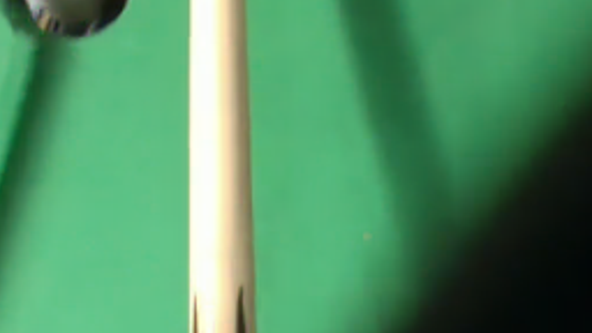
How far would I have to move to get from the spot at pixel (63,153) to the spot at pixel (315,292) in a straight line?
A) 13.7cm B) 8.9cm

B

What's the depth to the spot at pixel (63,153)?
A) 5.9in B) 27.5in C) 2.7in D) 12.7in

D

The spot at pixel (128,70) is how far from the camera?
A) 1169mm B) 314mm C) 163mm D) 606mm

B

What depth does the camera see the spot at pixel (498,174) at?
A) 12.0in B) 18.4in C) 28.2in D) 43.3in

A

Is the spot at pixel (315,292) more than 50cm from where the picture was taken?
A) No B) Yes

A

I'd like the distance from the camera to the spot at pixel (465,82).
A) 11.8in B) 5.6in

A

